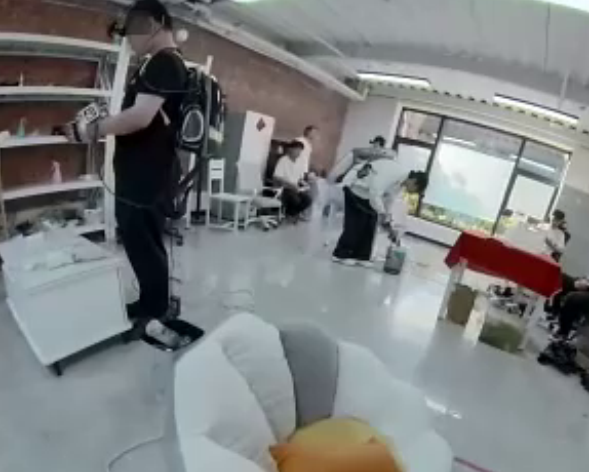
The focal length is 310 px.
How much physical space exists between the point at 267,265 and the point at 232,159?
206.8 cm

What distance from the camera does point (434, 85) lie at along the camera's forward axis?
5226mm

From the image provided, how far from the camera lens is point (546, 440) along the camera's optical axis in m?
0.918

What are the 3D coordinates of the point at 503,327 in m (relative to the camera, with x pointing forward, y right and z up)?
(1.855, 1.504, -0.610)

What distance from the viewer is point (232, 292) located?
2.463 m

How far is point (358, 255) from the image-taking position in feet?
11.480

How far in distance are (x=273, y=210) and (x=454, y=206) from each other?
10.144ft

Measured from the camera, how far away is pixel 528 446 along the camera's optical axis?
903 mm

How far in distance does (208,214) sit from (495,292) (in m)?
3.712

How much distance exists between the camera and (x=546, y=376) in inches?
58.14

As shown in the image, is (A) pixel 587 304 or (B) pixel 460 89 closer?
(A) pixel 587 304

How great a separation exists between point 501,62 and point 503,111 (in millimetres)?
1751

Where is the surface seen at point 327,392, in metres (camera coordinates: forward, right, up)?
(0.940, 0.079, -0.501)

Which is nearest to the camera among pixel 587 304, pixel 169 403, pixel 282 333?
pixel 169 403

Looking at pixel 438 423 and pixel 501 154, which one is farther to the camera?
pixel 501 154

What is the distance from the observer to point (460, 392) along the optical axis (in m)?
1.338

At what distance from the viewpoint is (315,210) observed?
5.636 m

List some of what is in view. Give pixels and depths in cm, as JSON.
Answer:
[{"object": "pillow", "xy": [337, 460], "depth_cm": 58.4}, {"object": "seat", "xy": [234, 417], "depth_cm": 62.8}]
